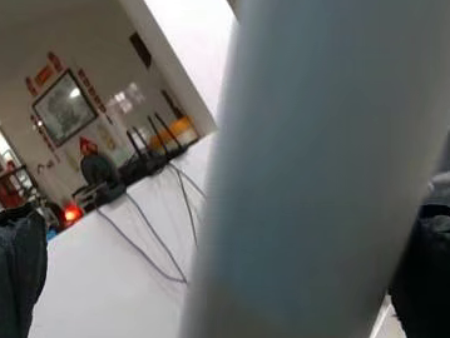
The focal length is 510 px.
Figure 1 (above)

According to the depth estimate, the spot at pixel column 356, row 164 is three inches from the camera.
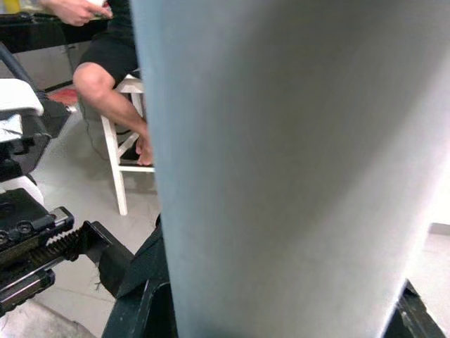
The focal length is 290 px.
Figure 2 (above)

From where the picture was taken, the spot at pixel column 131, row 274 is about three inches away.
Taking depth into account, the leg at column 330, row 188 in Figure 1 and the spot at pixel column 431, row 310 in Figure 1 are one inch apart.
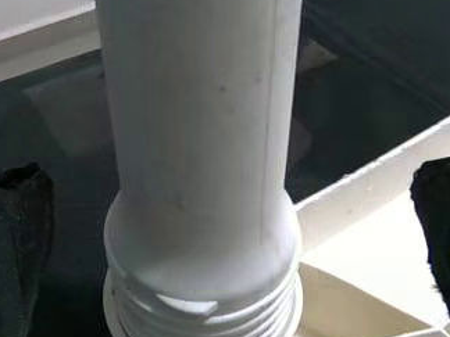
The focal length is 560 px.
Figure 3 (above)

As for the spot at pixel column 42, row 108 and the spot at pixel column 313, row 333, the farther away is the spot at pixel column 42, row 108.
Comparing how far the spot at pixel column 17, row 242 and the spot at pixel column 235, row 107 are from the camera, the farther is the spot at pixel column 235, row 107.
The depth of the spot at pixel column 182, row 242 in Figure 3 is five inches.
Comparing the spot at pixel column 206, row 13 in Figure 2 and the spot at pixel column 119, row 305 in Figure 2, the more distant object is the spot at pixel column 119, row 305 in Figure 2.
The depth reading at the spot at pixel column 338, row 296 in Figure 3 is eight inches.
